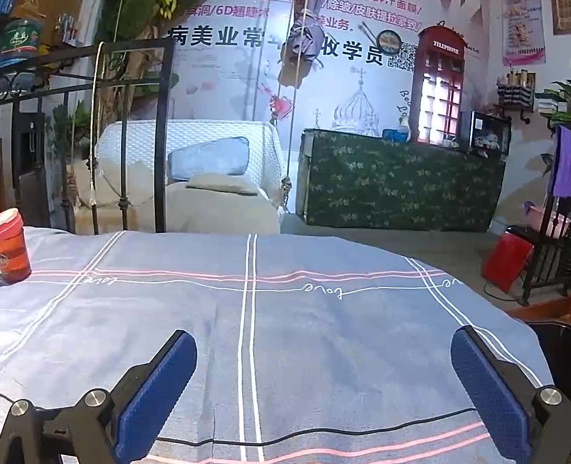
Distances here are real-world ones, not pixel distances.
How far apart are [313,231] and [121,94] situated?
1811 mm

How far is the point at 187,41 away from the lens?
2295mm

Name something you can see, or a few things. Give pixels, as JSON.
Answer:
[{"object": "orange cup", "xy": [10, 248]}, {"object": "thin black cable", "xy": [323, 430]}]

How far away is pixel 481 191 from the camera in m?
2.57

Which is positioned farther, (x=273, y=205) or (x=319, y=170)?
(x=319, y=170)

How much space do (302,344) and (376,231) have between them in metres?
2.22

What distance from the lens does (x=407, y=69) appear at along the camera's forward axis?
2.58 metres

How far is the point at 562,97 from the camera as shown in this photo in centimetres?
167.1

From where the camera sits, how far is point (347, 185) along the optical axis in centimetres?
241.5

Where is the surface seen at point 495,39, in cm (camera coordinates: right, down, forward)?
(220.5, -216.3, 243.8)

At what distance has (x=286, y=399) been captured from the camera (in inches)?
10.38

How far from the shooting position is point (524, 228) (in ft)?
5.09

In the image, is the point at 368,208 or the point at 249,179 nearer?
the point at 249,179

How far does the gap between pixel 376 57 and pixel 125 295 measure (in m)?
2.90

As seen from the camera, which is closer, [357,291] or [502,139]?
[357,291]

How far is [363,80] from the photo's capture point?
2.59 meters

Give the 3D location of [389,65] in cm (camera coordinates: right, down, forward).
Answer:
(91.6, -156.3, 255.7)

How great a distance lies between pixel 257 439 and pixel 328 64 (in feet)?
9.34
